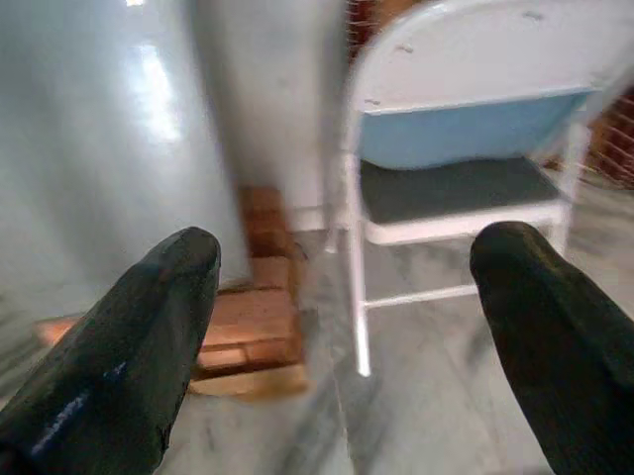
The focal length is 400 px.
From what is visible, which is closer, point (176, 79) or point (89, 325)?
point (89, 325)

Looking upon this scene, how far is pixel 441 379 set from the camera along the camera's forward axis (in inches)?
34.12

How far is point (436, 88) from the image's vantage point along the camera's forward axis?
20.83 inches

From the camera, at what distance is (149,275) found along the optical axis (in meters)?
0.073

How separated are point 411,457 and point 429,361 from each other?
20.7 centimetres

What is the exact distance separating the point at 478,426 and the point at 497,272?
848mm

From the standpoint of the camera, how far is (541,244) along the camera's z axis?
0.278ft

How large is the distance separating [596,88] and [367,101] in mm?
340

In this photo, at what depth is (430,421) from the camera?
0.808 metres

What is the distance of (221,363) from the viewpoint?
84.6cm

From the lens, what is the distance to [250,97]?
0.967m

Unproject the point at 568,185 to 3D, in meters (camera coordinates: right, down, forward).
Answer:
(0.470, -0.089, 0.742)

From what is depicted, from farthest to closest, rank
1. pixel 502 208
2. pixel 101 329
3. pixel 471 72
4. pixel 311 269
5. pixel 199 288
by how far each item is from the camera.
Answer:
pixel 311 269
pixel 502 208
pixel 471 72
pixel 199 288
pixel 101 329

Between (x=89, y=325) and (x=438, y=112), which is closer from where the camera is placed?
(x=89, y=325)

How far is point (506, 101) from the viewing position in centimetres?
57.2

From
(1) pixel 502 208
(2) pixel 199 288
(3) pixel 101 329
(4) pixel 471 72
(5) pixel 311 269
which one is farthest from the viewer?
(5) pixel 311 269

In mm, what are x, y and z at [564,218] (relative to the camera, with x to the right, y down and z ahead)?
(442, -26, 708)

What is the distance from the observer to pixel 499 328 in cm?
8.8

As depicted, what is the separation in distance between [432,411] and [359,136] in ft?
1.911

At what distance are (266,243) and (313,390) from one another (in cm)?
35.6

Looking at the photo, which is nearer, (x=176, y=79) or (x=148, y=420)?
(x=148, y=420)

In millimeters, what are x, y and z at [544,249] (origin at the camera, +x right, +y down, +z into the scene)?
(48, 3, 83)

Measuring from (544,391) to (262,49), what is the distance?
95.7cm
